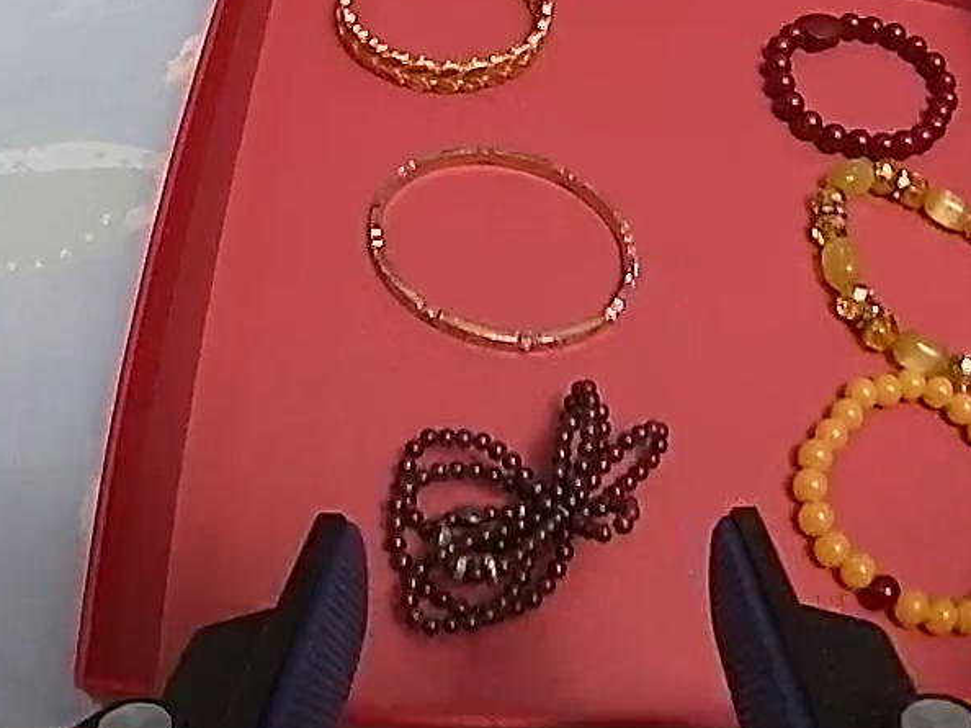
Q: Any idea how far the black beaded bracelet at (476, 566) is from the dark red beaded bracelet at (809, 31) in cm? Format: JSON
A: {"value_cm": 19.0}
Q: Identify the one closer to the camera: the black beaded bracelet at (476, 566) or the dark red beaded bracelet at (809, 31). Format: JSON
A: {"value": "black beaded bracelet"}
